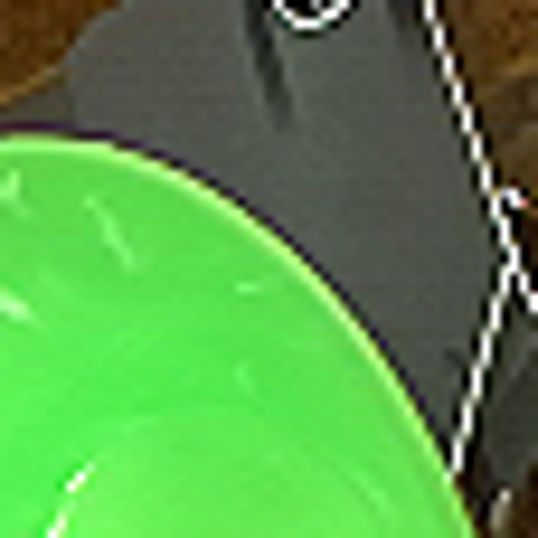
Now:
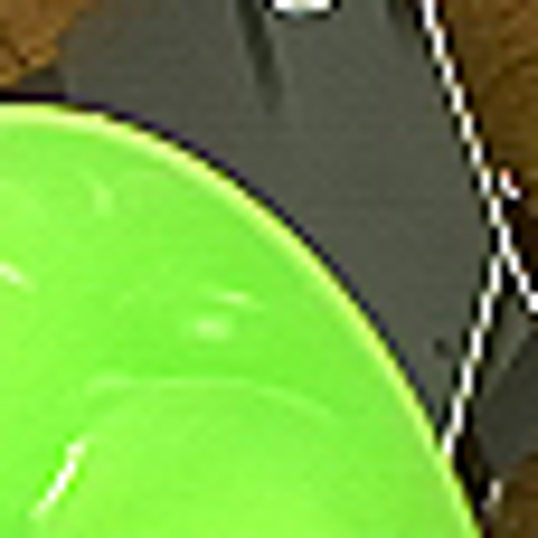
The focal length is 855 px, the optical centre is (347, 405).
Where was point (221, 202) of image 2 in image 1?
moved
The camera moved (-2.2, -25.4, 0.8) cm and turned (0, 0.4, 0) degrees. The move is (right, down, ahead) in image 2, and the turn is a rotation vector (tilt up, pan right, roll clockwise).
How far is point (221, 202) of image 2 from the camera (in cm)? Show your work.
In image 1: it moved, so can't triangulate
Depth by eye ~ 13.8 cm
